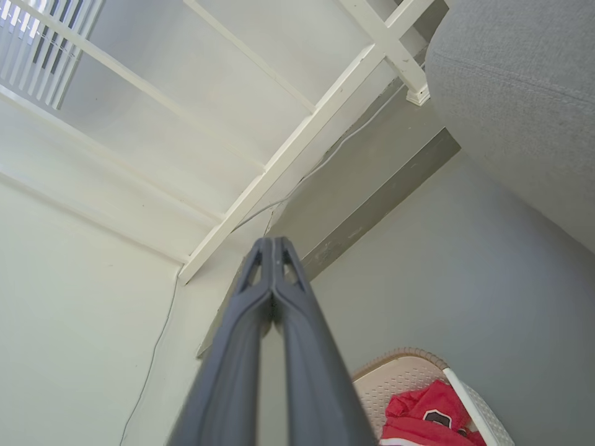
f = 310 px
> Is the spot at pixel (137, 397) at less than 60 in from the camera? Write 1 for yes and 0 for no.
1
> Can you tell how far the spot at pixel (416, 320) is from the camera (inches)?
21.7 in
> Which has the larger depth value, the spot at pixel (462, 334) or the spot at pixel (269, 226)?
the spot at pixel (269, 226)
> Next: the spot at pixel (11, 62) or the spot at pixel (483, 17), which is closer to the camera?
the spot at pixel (483, 17)
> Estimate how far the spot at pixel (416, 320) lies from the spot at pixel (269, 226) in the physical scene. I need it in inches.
22.6 in
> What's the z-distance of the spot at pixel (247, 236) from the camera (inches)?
42.2 in
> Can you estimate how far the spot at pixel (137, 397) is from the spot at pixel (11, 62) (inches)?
39.1 in
